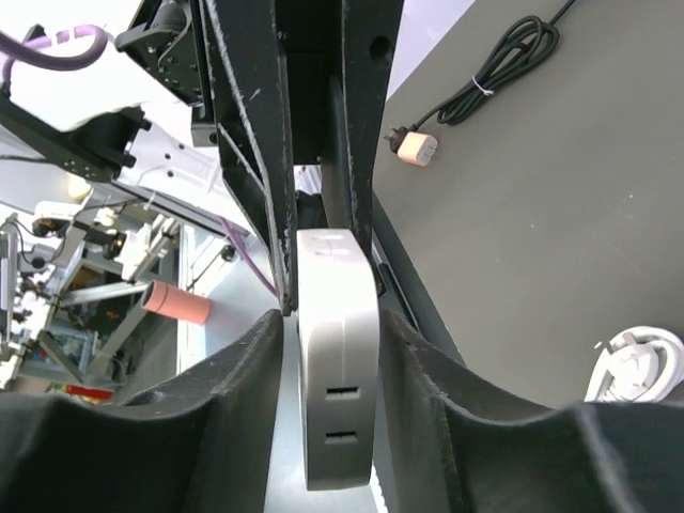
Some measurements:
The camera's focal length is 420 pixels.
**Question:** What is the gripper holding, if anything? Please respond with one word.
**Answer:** Adapter

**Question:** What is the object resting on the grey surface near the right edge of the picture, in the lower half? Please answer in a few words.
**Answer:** Coiled white cable with plug

**Question:** Give me the depth of pixel column 185, row 481. Measure in centimetres.
**Answer:** about 5.8 centimetres

**Question:** Not the pixel distance, the real one: how far is pixel column 103, row 322 from the white adapter block at column 340, row 363 (centimetres)?
**Answer:** about 374.8 centimetres

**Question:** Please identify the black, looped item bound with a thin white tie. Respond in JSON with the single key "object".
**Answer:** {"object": "power cable"}

